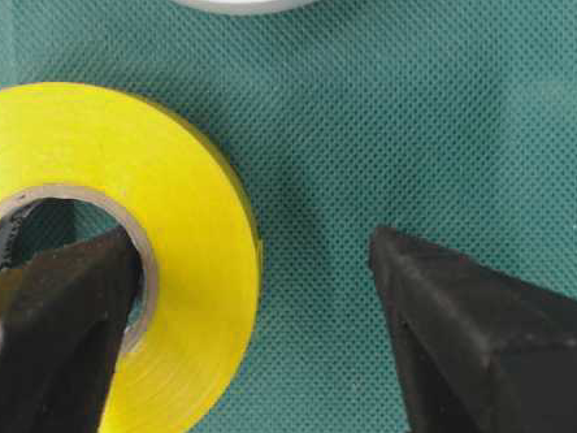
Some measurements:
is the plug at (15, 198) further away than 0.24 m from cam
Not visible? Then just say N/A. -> N/A
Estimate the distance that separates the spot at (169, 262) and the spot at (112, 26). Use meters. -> 0.051
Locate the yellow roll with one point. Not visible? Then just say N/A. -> (156, 272)
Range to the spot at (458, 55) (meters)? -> 0.169
